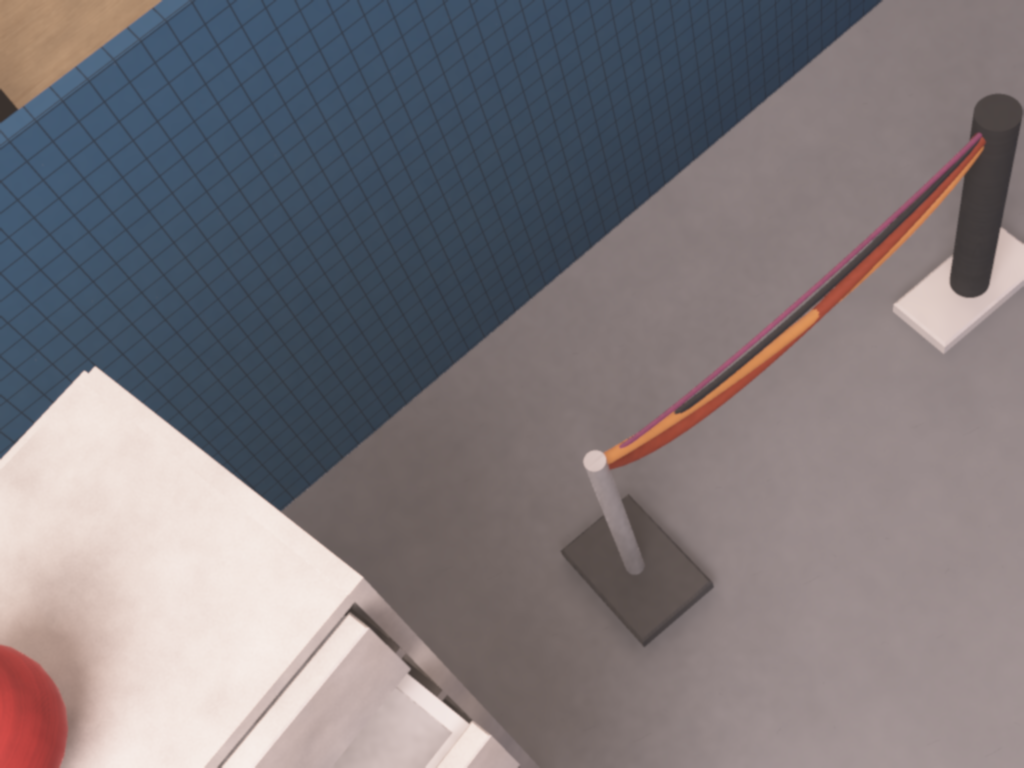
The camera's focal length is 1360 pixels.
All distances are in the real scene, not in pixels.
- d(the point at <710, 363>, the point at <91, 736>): 0.615 meters
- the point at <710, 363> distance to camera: 1.071 meters
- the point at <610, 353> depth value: 1.093 meters
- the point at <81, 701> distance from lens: 0.591 meters
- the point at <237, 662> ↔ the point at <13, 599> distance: 0.117 meters
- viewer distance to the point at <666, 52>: 1.464 meters
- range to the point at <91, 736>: 0.583 meters
